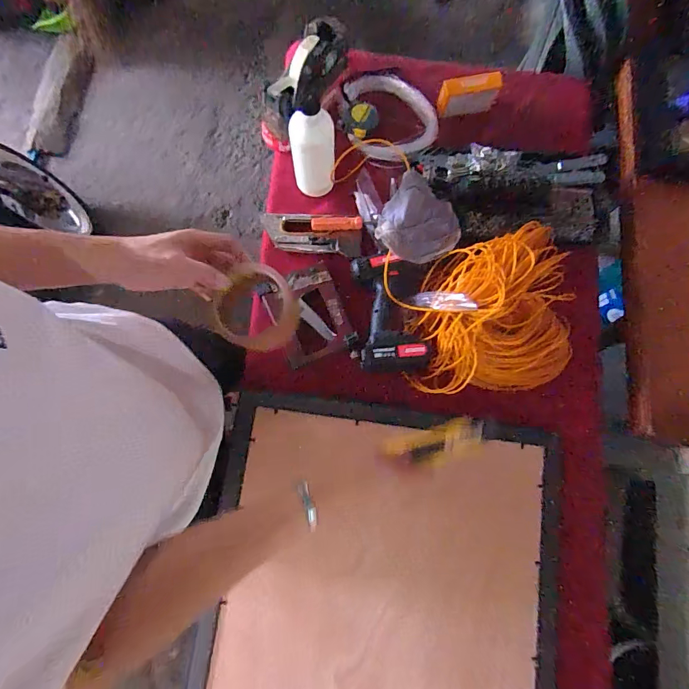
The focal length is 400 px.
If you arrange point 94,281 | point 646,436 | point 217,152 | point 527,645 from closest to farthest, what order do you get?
point 94,281 < point 527,645 < point 646,436 < point 217,152

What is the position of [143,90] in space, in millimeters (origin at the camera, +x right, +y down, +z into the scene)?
(-835, -1058, 1659)

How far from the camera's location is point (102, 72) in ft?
5.517

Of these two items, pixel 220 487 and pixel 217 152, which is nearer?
pixel 220 487

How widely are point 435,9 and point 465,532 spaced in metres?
2.307

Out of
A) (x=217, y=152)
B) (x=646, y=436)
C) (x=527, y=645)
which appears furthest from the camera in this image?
(x=217, y=152)

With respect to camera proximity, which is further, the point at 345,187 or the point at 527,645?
the point at 345,187

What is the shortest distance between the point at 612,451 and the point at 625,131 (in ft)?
1.935

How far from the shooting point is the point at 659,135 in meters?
0.713

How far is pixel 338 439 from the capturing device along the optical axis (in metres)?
0.637

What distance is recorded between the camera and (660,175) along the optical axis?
0.706 metres

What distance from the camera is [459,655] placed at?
1.916 feet

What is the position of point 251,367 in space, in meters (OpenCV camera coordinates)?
(-0.153, 0.038, 0.653)

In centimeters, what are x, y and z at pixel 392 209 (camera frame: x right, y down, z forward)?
(8.0, -22.5, 66.3)

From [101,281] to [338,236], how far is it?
0.382 m

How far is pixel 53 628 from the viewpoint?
0.238 metres

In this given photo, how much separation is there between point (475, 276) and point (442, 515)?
37.1 cm

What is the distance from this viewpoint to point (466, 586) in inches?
23.33

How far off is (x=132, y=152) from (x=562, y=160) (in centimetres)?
161.3

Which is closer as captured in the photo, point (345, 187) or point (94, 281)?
point (94, 281)

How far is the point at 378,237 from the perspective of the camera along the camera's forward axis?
648 mm

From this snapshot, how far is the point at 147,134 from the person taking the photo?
1.634 meters

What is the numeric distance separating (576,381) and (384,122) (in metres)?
0.617
